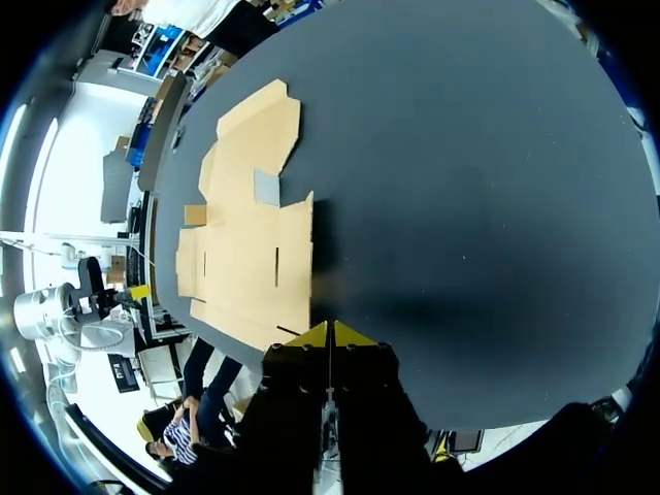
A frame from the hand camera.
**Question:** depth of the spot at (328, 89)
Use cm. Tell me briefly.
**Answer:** In camera coordinates, the spot at (328, 89) has a depth of 22.0 centimetres.

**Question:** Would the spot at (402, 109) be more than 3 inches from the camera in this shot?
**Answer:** Yes.

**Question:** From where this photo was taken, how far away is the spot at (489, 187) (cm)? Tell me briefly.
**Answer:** Relative to the camera, the spot at (489, 187) sits at a depth of 13.4 centimetres.

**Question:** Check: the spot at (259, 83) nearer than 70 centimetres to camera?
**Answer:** Yes.

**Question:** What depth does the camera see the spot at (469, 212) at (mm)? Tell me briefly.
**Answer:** The camera sees the spot at (469, 212) at a depth of 143 millimetres.

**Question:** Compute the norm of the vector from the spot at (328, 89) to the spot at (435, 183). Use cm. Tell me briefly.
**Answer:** The distance from the spot at (328, 89) to the spot at (435, 183) is 18.1 centimetres.

